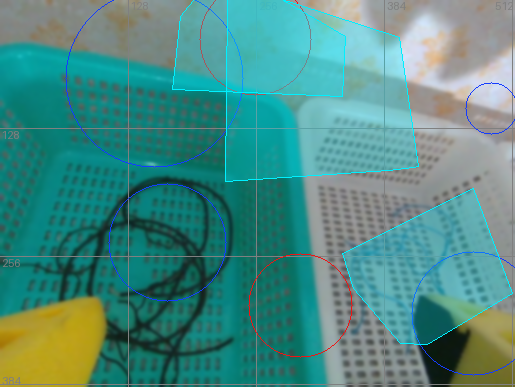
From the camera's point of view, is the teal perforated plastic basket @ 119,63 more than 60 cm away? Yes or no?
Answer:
No
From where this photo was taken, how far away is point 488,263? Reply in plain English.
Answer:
From where the picture was taken, point 488,263 is about 35.5 cm away.
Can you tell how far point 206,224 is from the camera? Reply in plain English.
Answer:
Point 206,224 lies at roughly 33.0 cm from the camera.
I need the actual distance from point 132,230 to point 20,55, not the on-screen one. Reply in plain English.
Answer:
Point 132,230 and point 20,55 sit about 17.5 cm from each other.
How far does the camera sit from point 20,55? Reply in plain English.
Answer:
Point 20,55 has a depth from the camera of 25.4 cm.
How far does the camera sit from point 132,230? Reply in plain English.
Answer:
Relative to the camera, point 132,230 sits at a depth of 31.7 cm.
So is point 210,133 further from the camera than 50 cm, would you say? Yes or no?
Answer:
No
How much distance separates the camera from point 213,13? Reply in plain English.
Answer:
Point 213,13 lies at roughly 33.2 cm from the camera.
